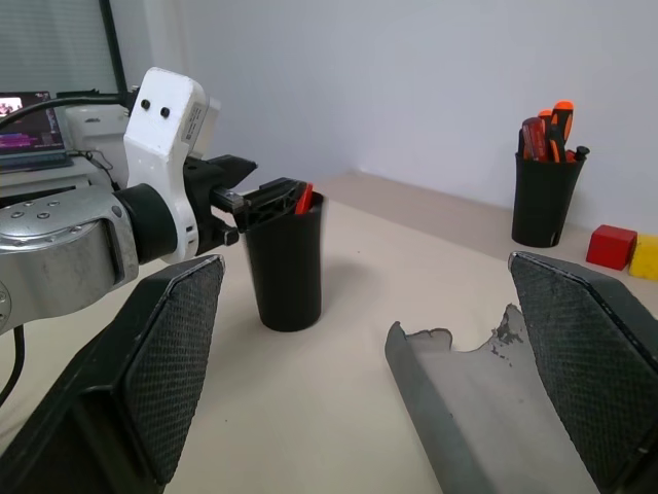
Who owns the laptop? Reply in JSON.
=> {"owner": null, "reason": "can't tell from the photo"}
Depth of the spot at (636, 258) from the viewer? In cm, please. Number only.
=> 44.4
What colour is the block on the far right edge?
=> Yellow
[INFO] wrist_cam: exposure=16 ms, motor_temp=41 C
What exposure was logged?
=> 16 ms
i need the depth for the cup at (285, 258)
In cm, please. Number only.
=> 31.7
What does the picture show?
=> A robot arm holds its gripper at a black cup on a pale table, with another cup of tools and two blocks further back, seen between the jaws of a second gripper.
